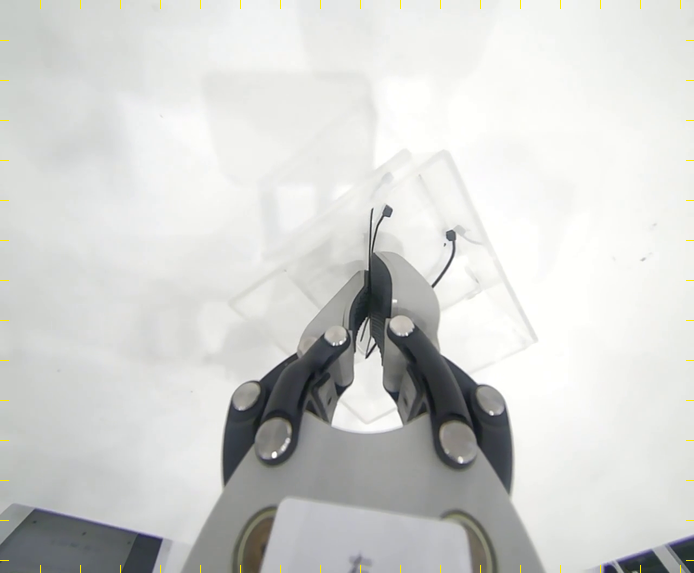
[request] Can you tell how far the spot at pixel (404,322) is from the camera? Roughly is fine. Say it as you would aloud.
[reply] Eight centimetres.
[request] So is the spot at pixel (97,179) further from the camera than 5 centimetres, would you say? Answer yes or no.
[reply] Yes.
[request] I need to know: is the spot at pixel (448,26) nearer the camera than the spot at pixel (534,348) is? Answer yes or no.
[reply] Yes.
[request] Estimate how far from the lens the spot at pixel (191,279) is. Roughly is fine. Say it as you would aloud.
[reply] Thirteen centimetres.
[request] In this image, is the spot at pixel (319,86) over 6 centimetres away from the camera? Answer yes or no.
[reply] Yes.
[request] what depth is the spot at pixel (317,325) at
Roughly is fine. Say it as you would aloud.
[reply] Nine centimetres.
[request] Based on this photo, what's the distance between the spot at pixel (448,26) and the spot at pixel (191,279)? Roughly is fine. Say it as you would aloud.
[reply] Sixteen centimetres.
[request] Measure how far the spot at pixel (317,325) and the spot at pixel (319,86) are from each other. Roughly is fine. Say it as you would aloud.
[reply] Nine centimetres.
